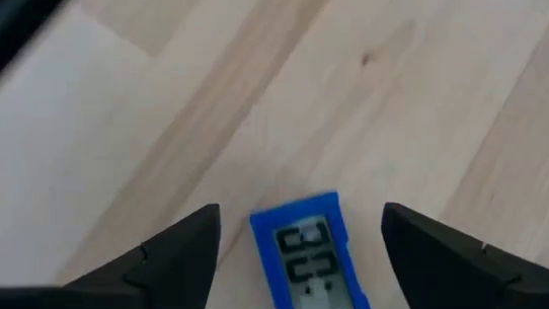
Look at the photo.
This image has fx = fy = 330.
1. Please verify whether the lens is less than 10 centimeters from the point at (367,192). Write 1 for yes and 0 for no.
0
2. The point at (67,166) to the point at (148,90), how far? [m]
0.045 meters
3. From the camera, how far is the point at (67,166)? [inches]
5.3 inches
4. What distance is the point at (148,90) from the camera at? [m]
0.141 meters
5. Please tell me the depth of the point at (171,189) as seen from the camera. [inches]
5.3 inches
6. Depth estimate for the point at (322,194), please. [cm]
12.8 centimeters
